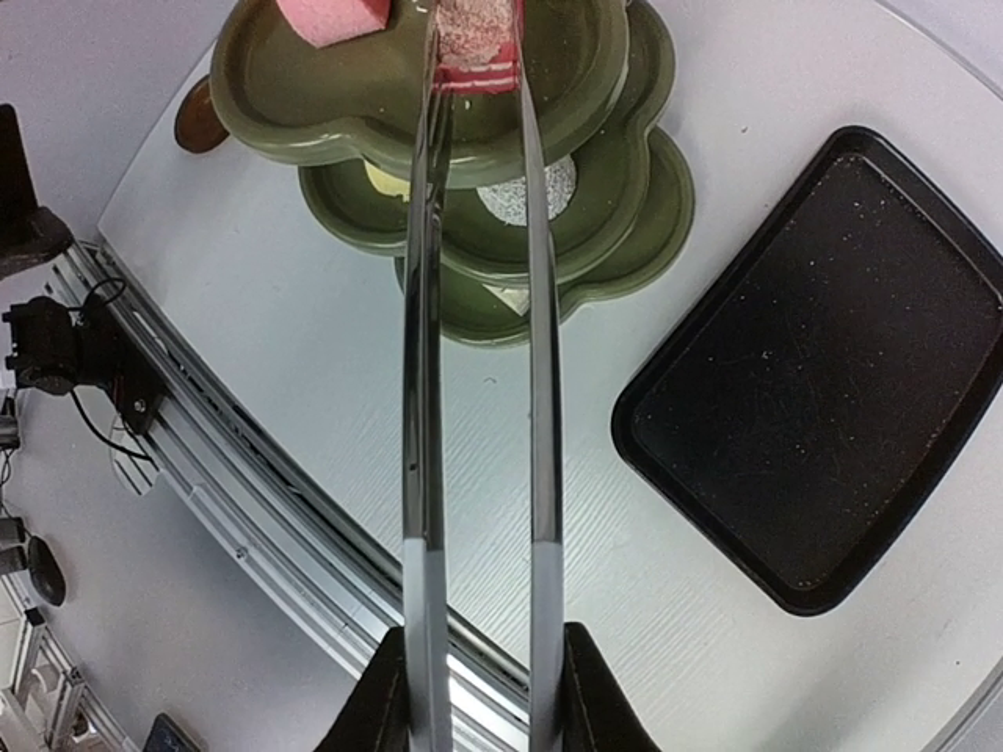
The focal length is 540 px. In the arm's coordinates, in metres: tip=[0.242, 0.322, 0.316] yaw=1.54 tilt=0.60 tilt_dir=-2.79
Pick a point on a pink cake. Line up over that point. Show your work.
Pink cake: pixel (325, 22)
Going straight down, the gripper lands at: (487, 651)
Gap right in the picture ≈ -0.075 m
Gap up in the picture ≈ 0.201 m
Picture right, in the arm's axes = (cos(yaw), sin(yaw)) = (cos(1.54), sin(1.54)) = (0.031, 1.000)
Picture up, in the arm's axes = (-sin(yaw), cos(yaw)) = (-1.000, 0.031)
Move = gap right · picture right + gap up · picture up = -0.075 · (0.031, 1.000) + 0.201 · (-1.000, 0.031) = (-0.203, -0.069) m
Goal = tip + move = (0.242, 0.322) + (-0.203, -0.069) = (0.039, 0.253) m
Distance to move = √((-0.203)² + (-0.069)²) = 0.214 m
Lined up before the move (within 0.02 m)? 0.214 ≥ 0.02, so no
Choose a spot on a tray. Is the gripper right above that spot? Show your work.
Tray: pixel (809, 403)
Going straight down, the gripper lands at: (487, 651)
Gap right in the picture ≈ 0.174 m
Gap up in the picture ≈ 0.051 m
Picture right, in the arm's axes = (cos(yaw), sin(yaw)) = (cos(1.54), sin(1.54)) = (0.031, 1.000)
Picture up, in the arm's axes = (-sin(yaw), cos(yaw)) = (-1.000, 0.031)
Move = gap right · picture right + gap up · picture up = 0.174 · (0.031, 1.000) + 0.051 · (-1.000, 0.031) = (-0.046, 0.176) m
Goal = tip + move = (0.242, 0.322) + (-0.046, 0.176) = (0.196, 0.498) m
Distance to move = √((-0.046)² + 0.176²) = 0.182 m
Lined up (within 0.02 m)? 0.182 ≥ 0.02, so no
